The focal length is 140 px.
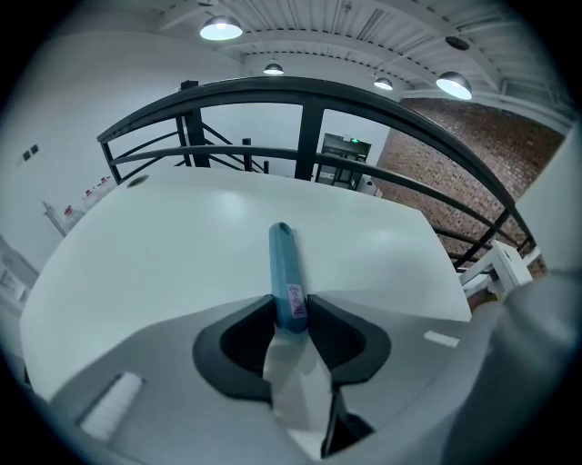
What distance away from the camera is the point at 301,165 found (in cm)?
47.0

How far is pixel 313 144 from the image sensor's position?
41.2 centimetres

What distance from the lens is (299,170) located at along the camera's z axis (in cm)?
48.3

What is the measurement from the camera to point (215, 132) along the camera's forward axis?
187.3 centimetres

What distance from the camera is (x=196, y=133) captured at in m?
1.476

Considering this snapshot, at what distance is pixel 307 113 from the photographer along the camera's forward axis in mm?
334

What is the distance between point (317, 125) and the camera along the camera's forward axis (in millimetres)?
362

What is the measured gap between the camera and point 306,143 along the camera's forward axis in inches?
16.26
